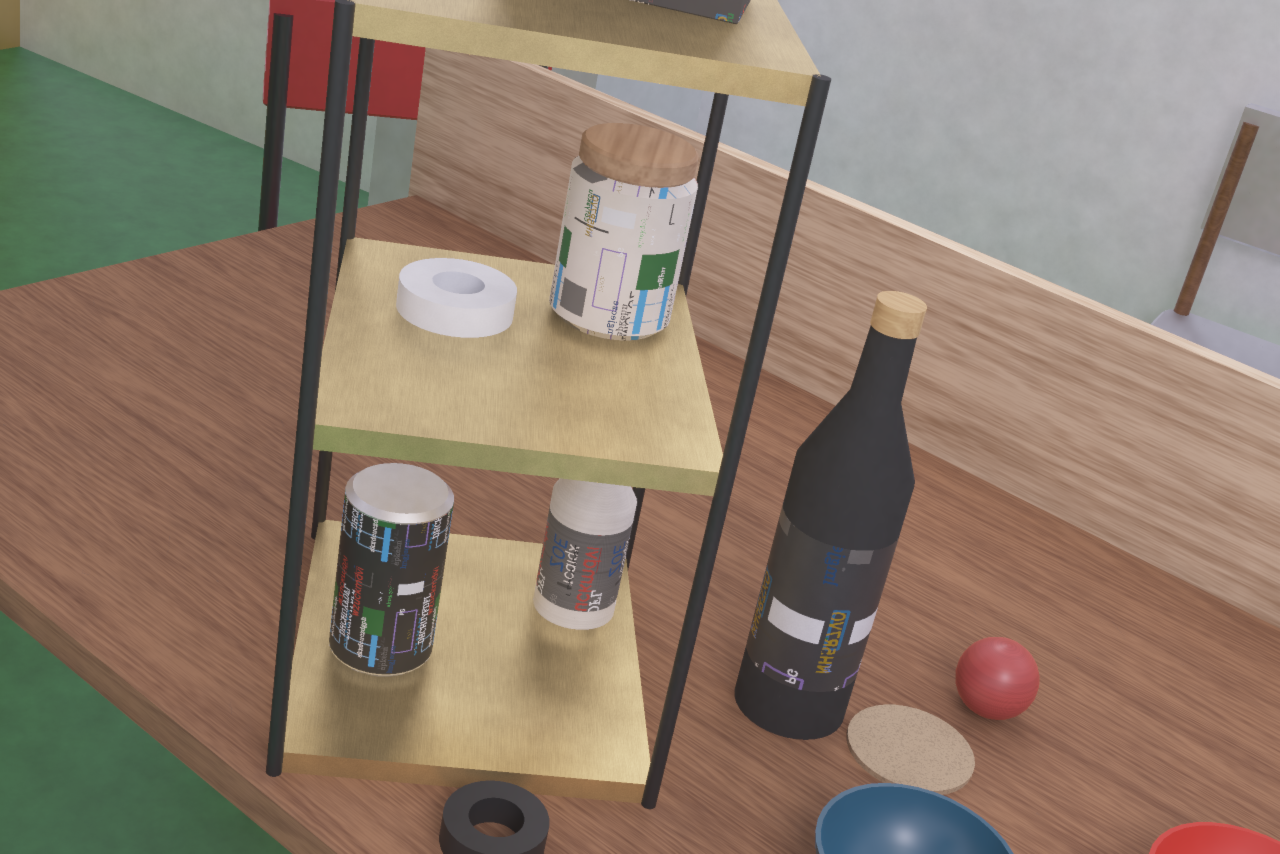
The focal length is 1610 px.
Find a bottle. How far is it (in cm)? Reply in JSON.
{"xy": [834, 542], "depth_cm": 98.3}
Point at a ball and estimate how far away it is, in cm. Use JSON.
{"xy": [997, 678], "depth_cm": 107.9}
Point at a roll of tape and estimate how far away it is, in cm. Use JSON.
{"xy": [456, 297], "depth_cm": 95.2}
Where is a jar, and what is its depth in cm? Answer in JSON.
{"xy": [624, 231], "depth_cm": 94.4}
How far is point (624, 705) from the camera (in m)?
1.029
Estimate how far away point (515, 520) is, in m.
1.226
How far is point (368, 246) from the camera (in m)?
1.041
